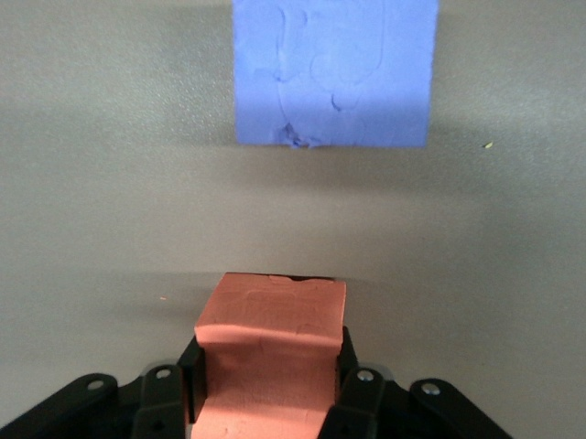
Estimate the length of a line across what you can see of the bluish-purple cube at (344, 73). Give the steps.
Real span ≈ 6.1 cm
Opposite edges: (233, 73), (431, 73)
Span in pixels = 431 - 233 = 198 px
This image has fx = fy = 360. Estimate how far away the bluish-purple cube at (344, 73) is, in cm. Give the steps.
Depth = focal length * real span / span in pixels = 360 * 6.1 / 198 = 11.1 cm
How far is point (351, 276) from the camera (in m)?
0.188
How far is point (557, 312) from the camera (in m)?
0.192
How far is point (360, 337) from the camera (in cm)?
19.7
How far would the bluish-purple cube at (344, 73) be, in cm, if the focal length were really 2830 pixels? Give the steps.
Depth = focal length * real span / span in pixels = 2830 * 6.1 / 198 = 87.2 cm
